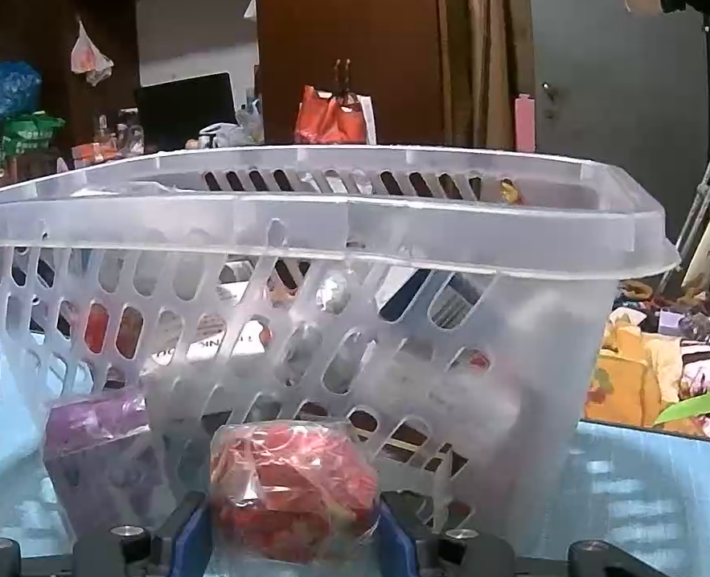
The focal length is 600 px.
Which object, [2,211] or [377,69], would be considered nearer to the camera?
[2,211]

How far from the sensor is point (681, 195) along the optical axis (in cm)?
224.4

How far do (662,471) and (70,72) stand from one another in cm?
326.7

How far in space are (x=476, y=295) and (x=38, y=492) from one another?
0.21 meters

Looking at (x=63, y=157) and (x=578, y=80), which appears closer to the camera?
(x=578, y=80)

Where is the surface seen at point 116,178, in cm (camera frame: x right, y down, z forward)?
(-14.3, -7.0, 34.2)

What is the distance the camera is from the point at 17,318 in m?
0.21

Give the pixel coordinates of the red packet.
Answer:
(293, 499)

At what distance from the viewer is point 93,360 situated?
6.97 inches

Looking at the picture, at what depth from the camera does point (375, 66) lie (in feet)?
7.39

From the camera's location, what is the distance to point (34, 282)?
19.9cm

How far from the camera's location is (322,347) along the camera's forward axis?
0.15 meters

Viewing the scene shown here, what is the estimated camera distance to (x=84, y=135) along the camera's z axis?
9.618 feet

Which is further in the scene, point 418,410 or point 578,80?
point 578,80

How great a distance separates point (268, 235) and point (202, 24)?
10.803 feet

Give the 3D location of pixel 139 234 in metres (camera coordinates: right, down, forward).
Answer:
(-0.057, -0.015, 0.154)

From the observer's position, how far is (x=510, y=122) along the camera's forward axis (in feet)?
8.16

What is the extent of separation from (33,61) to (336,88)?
184.3 cm
